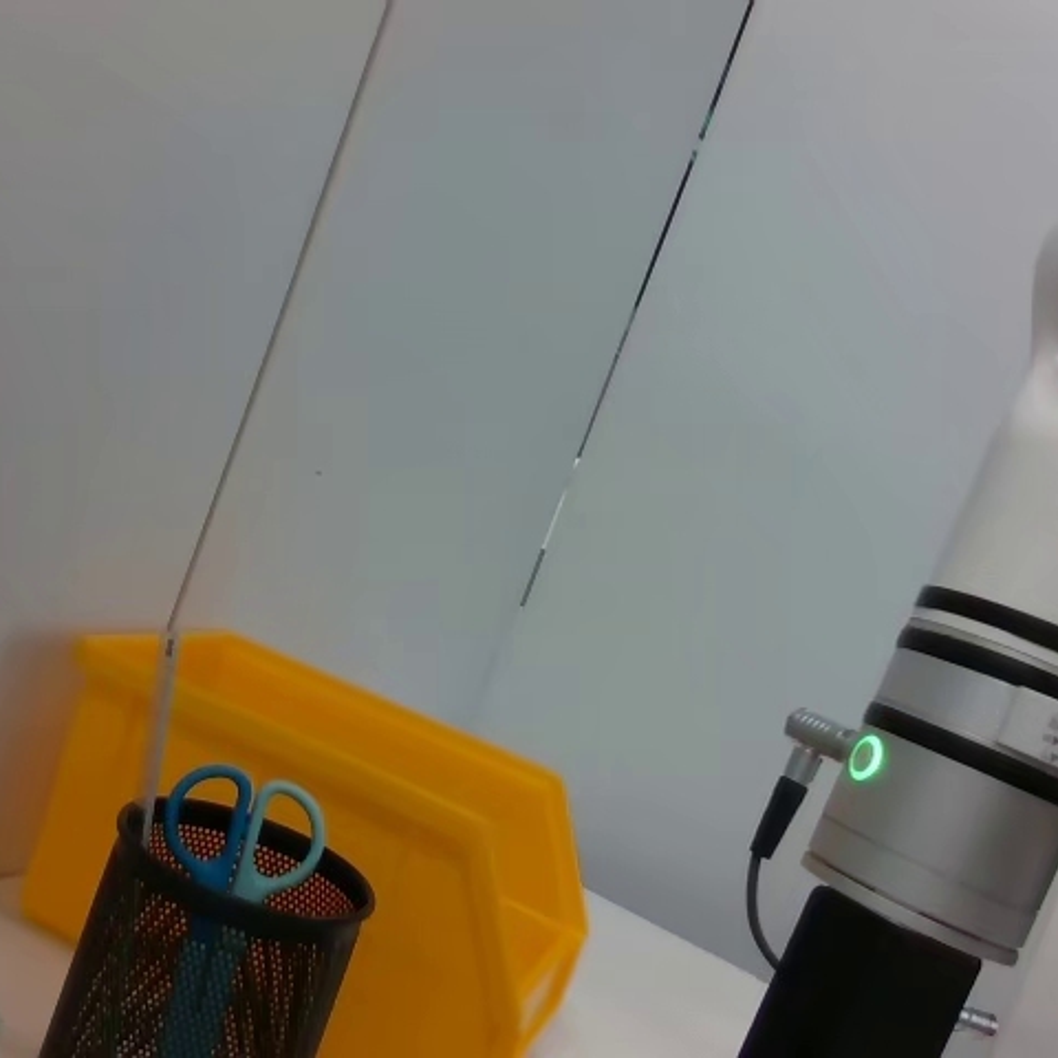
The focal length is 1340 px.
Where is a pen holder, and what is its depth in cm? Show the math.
Position in the image: (188, 970)
Edge pixels: (86, 921), (333, 1003)
Size in pixels = √((333 - 86)² + (1003 - 921)²) = 260 px
Actual size ≈ 7.5 cm
Distance = focal length · actual size / size in pixels = 1340 · 7.5 / 260 = 38.7 cm
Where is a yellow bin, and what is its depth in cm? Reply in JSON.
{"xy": [452, 825], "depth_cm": 48.1}
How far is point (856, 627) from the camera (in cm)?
89.7
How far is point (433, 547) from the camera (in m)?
0.826
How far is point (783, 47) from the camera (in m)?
0.919
